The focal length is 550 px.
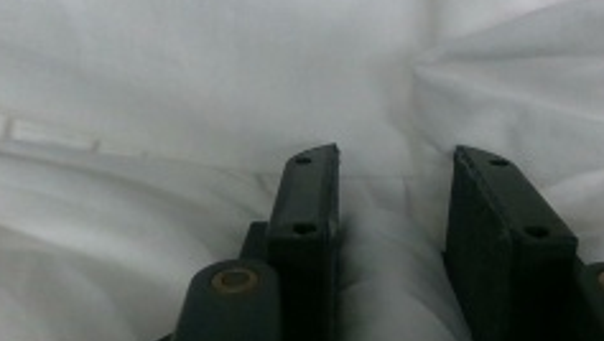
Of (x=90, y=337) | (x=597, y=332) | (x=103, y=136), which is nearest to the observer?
(x=597, y=332)

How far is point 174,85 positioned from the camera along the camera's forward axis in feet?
0.380

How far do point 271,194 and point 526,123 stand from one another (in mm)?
53

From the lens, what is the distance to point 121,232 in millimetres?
100

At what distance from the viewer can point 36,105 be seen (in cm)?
11.3

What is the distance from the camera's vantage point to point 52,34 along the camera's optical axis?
116 millimetres

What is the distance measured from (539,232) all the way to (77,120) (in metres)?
0.089

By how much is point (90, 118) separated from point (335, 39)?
0.174 ft

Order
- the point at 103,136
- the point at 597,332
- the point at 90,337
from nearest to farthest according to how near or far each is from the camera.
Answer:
the point at 597,332 < the point at 90,337 < the point at 103,136

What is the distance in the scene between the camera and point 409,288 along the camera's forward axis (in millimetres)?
94

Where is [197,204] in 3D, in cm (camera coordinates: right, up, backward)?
(-2.0, -0.7, -10.6)

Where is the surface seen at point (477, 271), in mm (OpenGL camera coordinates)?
(28, -16, -85)

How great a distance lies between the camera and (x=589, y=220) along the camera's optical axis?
0.099 m

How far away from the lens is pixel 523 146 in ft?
0.354

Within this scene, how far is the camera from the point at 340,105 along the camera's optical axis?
11.8 cm

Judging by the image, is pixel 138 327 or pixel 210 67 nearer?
pixel 138 327

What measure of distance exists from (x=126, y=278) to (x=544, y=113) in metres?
0.086

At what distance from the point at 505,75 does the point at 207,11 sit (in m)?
0.064

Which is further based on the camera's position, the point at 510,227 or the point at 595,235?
the point at 595,235

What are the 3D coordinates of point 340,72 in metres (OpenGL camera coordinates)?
(0.008, 0.021, -0.119)

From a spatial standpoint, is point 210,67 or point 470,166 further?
point 210,67

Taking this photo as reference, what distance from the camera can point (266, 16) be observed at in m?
0.119
